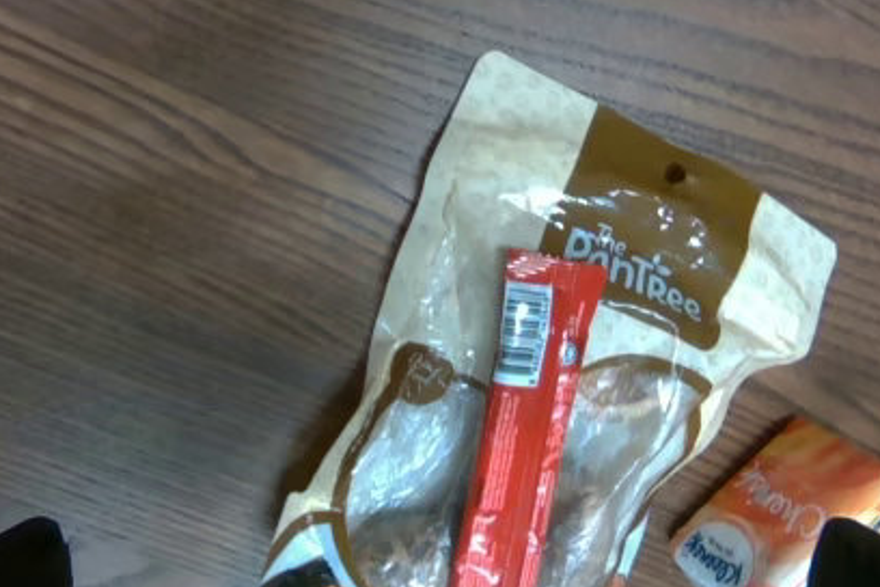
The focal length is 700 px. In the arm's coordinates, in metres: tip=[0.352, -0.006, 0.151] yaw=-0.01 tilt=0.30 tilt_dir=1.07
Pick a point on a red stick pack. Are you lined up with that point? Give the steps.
Red stick pack: pixel (551, 296)
Spot straight below the gripper: (360, 318)
Offset right in the picture ~ 0.058 m
Offset up in the picture ~ 0.014 m
Picture right, in the arm's axes = (cos(yaw), sin(yaw)) = (cos(-0.01), sin(-0.01)) = (1.000, -0.010)
Picture up, in the arm's axes = (-sin(yaw), cos(yaw)) = (0.010, 1.000)
Move = offset right * picture right + offset up * picture up = 0.058 * (1.000, -0.010) + 0.014 * (0.010, 1.000) = (0.058, 0.013) m
Goal = tip + move = (0.352, -0.006) + (0.058, 0.013) = (0.410, 0.007) m
Distance to move = sqrt(0.058**2 + 0.013**2) = 0.059 m
Lined up (within 0.02 m)? 0.059 >= 0.02, so no
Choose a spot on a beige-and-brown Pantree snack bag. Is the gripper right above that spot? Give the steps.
Beige-and-brown Pantree snack bag: pixel (557, 182)
Spot straight below the gripper: (360, 318)
Offset right in the picture ~ 0.064 m
Offset up in the picture ~ 0.049 m
Picture right, in the arm's axes = (cos(yaw), sin(yaw)) = (cos(-0.01), sin(-0.01)) = (1.000, -0.010)
Picture up, in the arm's axes = (-sin(yaw), cos(yaw)) = (0.010, 1.000)
Move = offset right * picture right + offset up * picture up = 0.064 * (1.000, -0.010) + 0.049 * (0.010, 1.000) = (0.064, 0.048) m
Goal = tip + move = (0.352, -0.006) + (0.064, 0.048) = (0.416, 0.042) m
Distance to move = sqrt(0.064**2 + 0.048**2) = 0.080 m
Lined up (within 0.02 m)? 0.080 >= 0.02, so no
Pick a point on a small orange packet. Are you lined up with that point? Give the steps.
Small orange packet: pixel (816, 480)
Spot straight below the gripper: (360, 318)
Offset right in the picture ~ 0.160 m
Offset up in the picture ~ -0.054 m
Picture right, in the arm's axes = (cos(yaw), sin(yaw)) = (cos(-0.01), sin(-0.01)) = (1.000, -0.010)
Picture up, in the arm's axes = (-sin(yaw), cos(yaw)) = (0.010, 1.000)
Move = offset right * picture right + offset up * picture up = 0.160 * (1.000, -0.010) + (-0.054) * (0.010, 1.000) = (0.159, -0.056) m
Goal = tip + move = (0.352, -0.006) + (0.159, -0.056) = (0.511, -0.062) m
Distance to move = sqrt(0.159**2 + (-0.056)**2) = 0.169 m
Lined up (within 0.02 m)? 0.169 >= 0.02, so no
